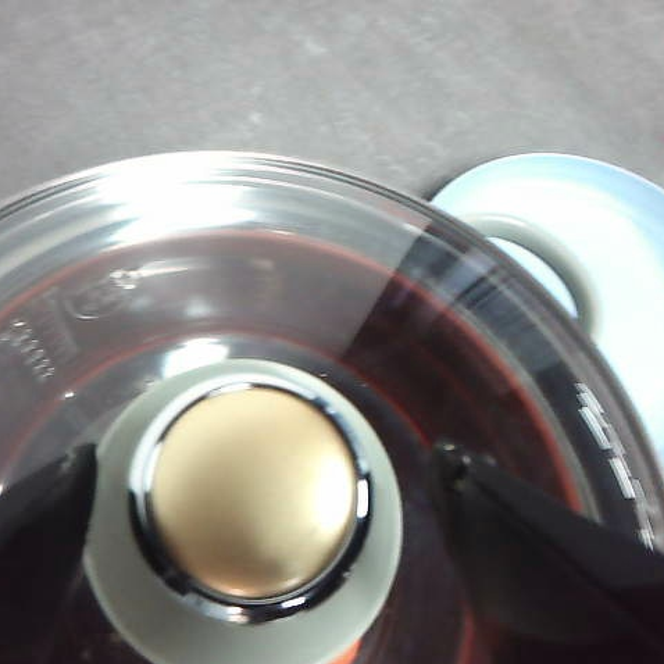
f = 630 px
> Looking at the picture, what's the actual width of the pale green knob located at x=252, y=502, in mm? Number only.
38
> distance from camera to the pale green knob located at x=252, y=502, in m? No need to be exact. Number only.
0.11
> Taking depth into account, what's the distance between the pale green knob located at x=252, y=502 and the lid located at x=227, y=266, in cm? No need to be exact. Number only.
12
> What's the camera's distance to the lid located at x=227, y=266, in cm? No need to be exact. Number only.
22
